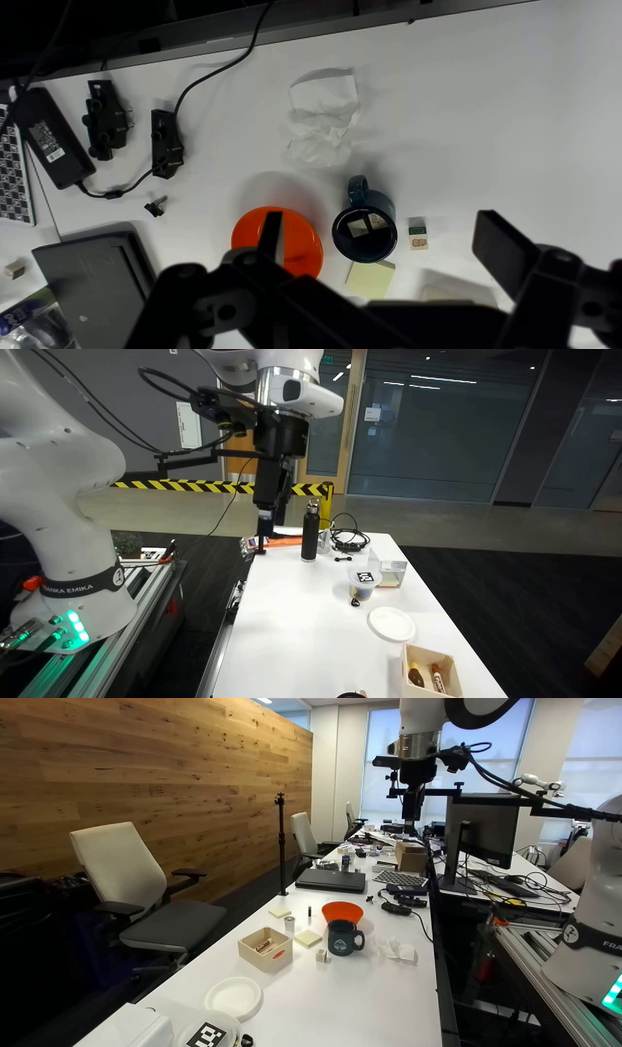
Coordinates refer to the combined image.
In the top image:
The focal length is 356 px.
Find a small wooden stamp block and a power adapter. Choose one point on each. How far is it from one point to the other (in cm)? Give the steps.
Small wooden stamp block: at (417, 242), depth ≈ 60.8 cm
Power adapter: at (51, 139), depth ≈ 67.1 cm
Offset across the image ≈ 69.5 cm
Depth offset = 67.1 − 60.8 = 6.3 cm
Straight-line distance = √(offset across the image² + depth offset²) = √(69.5² + 6.3²) = 69.8 cm
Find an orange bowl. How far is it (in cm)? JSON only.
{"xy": [307, 233], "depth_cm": 65.1}
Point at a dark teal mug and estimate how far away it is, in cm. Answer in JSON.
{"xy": [383, 203], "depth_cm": 57.2}
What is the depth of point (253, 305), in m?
0.115
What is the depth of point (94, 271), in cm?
74.8
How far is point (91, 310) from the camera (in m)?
0.788
